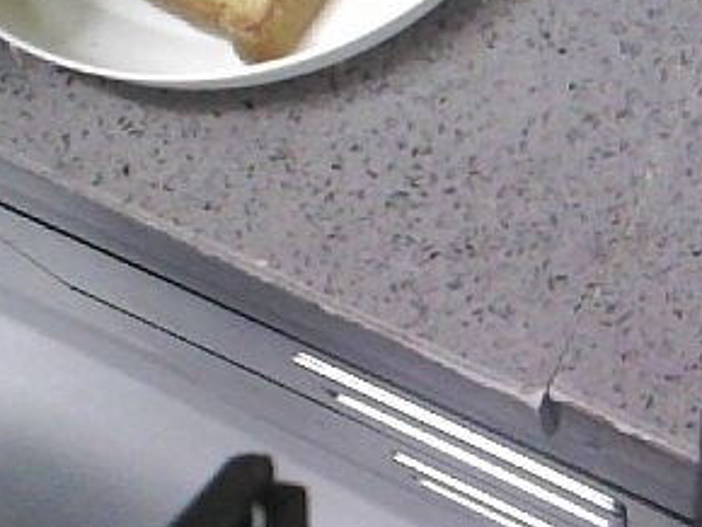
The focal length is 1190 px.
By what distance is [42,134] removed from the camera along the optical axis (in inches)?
12.63

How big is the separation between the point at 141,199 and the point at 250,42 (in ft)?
0.161

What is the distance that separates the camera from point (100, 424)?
1250mm

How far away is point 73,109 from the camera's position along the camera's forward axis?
12.64 inches

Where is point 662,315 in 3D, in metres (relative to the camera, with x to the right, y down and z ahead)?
(0.071, 0.012, 0.267)

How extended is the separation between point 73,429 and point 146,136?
98.9cm

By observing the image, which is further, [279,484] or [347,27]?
[347,27]

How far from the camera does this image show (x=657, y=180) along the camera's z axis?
279 mm

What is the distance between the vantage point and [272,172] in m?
0.302

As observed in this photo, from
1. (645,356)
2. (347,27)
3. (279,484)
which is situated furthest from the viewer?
(347,27)

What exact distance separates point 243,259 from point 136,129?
49 millimetres

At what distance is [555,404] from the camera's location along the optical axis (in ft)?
0.881

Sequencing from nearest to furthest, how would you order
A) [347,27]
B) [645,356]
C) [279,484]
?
1. [279,484]
2. [645,356]
3. [347,27]

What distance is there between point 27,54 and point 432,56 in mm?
110

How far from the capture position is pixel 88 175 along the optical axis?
0.313m

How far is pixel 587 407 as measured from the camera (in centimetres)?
26.4

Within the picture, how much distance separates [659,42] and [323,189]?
9.2 cm

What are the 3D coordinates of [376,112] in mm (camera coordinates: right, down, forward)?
(6, -38, 301)

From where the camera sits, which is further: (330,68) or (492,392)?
(330,68)

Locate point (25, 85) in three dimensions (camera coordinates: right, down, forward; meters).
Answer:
(-0.086, -0.048, 0.327)

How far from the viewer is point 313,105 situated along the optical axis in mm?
306

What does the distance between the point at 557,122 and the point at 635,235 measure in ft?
0.116
